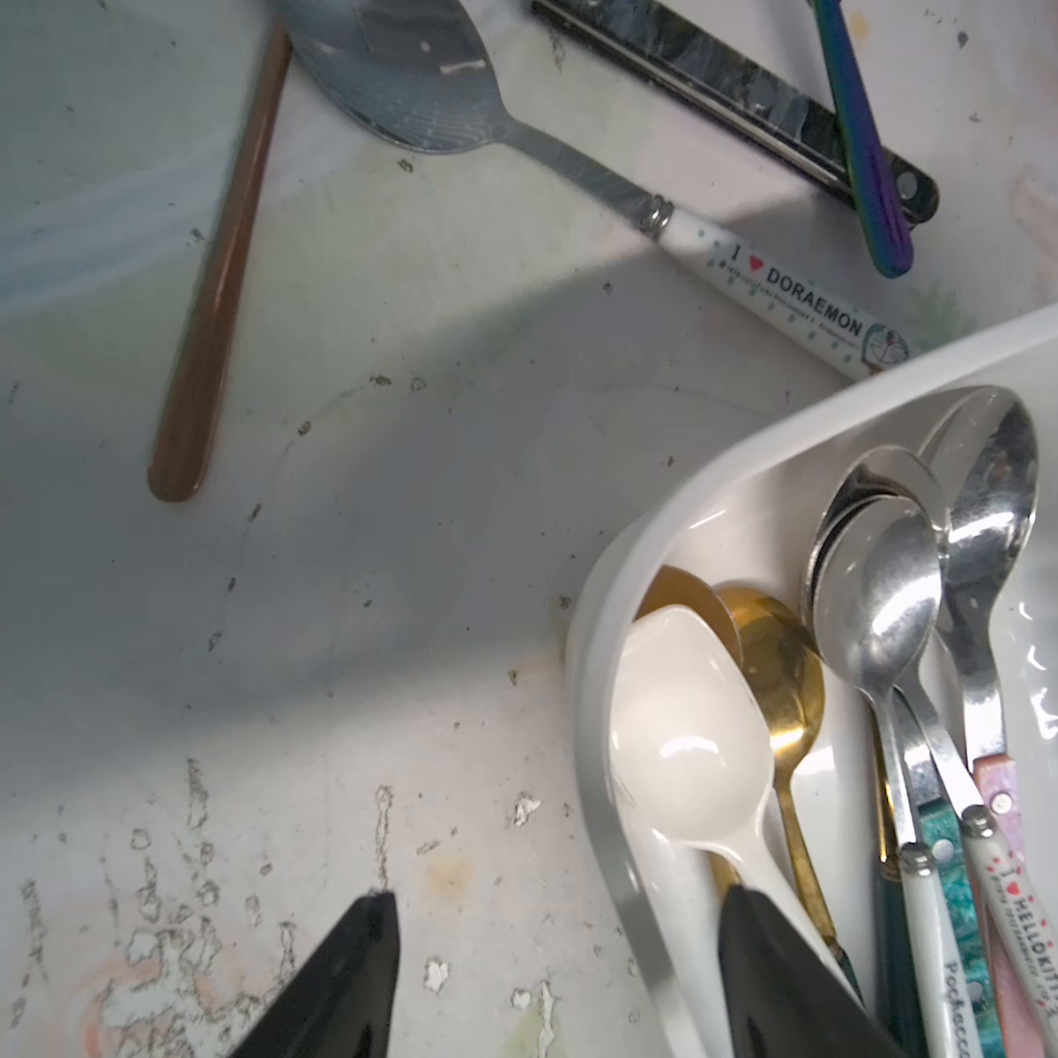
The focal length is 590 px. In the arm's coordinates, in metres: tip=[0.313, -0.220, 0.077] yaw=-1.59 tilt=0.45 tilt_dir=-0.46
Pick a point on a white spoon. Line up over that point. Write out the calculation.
White spoon: at (692, 740)
Spot straight below the gripper: (517, 736)
Gap right in the picture ≈ 0.038 m
Gap up in the picture ≈ 0.006 m
Picture right, in the arm's axes = (cos(yaw), sin(yaw)) = (cos(-1.59), sin(-1.59)) = (-0.019, -1.000)
Picture up, in the arm's axes = (-sin(yaw), cos(yaw)) = (1.000, -0.019)
Move = gap right · picture right + gap up · picture up = 0.038 · (-0.019, -1.000) + 0.006 · (1.000, -0.019) = (0.005, -0.038) m
Target = tip + move = (0.313, -0.220) + (0.005, -0.038) = (0.318, -0.258) m
Length of the move = √(0.005² + (-0.038)²) = 0.038 m
Lined up before the move (within 0.02 m)? 0.038 ≥ 0.02, so no
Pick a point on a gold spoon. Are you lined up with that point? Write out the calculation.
Gold spoon: at (780, 663)
Spot straight below the gripper: (517, 736)
Gap right in the picture ≈ 0.069 m
Gap up in the picture ≈ 0.017 m
Picture right, in the arm's axes = (cos(yaw), sin(yaw)) = (cos(-1.59), sin(-1.59)) = (-0.019, -1.000)
Picture up, in the arm's axes = (-sin(yaw), cos(yaw)) = (1.000, -0.019)
Move = gap right · picture right + gap up · picture up = 0.069 · (-0.019, -1.000) + 0.017 · (1.000, -0.019) = (0.016, -0.069) m
Target = tip + move = (0.313, -0.220) + (0.016, -0.069) = (0.329, -0.289) m
Length of the move = √(0.016² + (-0.069)²) = 0.071 m
Lined up (within 0.02 m)? 0.071 ≥ 0.02, so no
